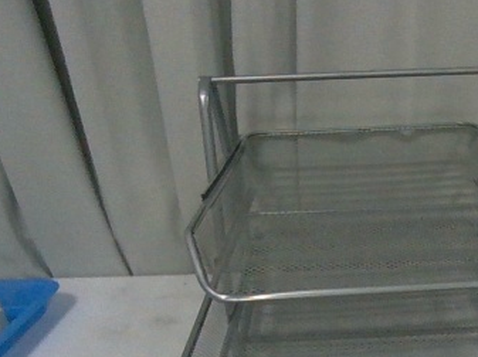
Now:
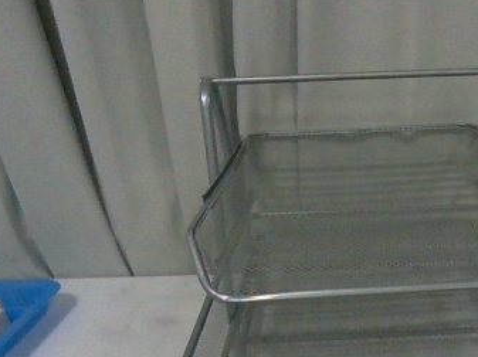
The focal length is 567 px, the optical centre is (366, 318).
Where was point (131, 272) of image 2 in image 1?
[130, 272]
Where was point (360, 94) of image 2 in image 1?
[360, 93]
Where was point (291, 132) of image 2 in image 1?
[290, 131]
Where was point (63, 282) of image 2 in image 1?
[61, 282]
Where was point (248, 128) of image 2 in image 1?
[247, 127]
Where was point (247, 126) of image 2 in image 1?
[246, 126]
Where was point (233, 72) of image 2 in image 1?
[232, 71]
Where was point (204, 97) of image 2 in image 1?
[203, 96]
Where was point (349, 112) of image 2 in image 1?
[348, 111]
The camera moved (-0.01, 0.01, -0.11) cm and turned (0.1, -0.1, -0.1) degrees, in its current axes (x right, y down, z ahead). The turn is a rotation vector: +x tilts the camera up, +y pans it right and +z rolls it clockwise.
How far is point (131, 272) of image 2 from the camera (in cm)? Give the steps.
Same point in image 1: (130, 272)
Lens distortion: small
Corrected for the turn = (130, 272) rotated by (-0.1, 0.1, 0.1) degrees = (131, 273)
Disparity in y = 273 - 272 = 1 px, too small to triangulate
Estimated depth: about 77.0 cm
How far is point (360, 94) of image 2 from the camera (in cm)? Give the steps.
Same point in image 1: (360, 93)
Lens distortion: small
Corrected for the turn = (360, 93) rotated by (-0.1, 0.1, 0.1) degrees = (361, 94)
Disparity in x = 361 - 360 = 1 px, too small to triangulate
Estimated depth: about 63.7 cm
